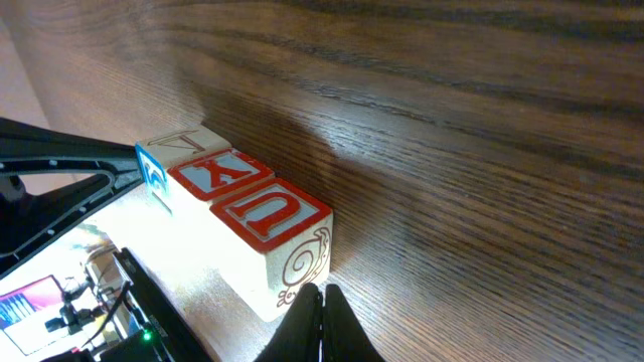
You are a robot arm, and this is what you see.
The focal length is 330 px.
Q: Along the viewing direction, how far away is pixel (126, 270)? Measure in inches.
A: It's roughly 19.5 in from the lens.
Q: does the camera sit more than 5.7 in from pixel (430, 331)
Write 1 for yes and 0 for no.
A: 0
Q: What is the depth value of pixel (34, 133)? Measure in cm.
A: About 13.3 cm from the camera.
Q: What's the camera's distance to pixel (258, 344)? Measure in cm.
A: 21.5 cm or so.
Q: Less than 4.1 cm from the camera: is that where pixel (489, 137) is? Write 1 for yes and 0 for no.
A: 0
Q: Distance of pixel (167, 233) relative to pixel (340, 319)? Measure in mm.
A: I'd say 259 mm.
